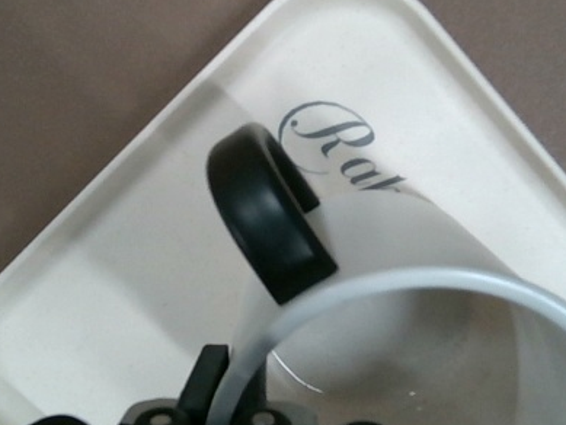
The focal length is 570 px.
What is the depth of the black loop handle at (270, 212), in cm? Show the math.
Physical span: about 3.8 cm
Opposite edges: (224, 138), (314, 284)
Apparent span = sqrt((314 - 224)^2 + (284 - 138)^2) = 172 px
Distance from the camera = focal length * physical span / apparent span = 570 * 3.8 / 172 = 12.6 cm
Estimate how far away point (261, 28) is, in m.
0.173
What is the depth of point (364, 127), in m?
0.184
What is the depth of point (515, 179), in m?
0.188
